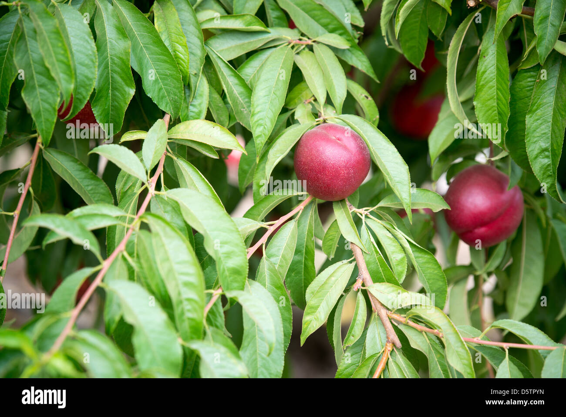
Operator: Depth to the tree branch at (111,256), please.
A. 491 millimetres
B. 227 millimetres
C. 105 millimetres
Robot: A
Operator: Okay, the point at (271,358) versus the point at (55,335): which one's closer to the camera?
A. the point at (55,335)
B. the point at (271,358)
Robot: A
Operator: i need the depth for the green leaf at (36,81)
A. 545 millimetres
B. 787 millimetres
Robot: A
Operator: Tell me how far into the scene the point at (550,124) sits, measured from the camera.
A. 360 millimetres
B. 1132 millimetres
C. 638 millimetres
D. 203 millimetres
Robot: C
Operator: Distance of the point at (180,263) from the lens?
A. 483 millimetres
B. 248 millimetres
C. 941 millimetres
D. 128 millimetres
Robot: A
